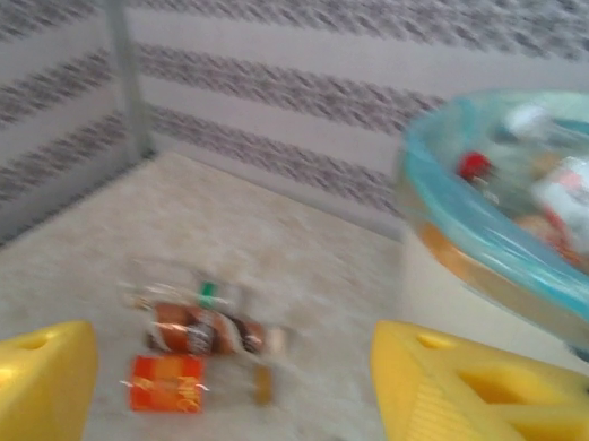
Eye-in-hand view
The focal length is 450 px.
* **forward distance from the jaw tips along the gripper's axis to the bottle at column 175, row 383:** 0.250 m
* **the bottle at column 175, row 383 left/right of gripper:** left
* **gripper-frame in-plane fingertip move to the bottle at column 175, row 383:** 0.058 m to the left, 0.322 m down
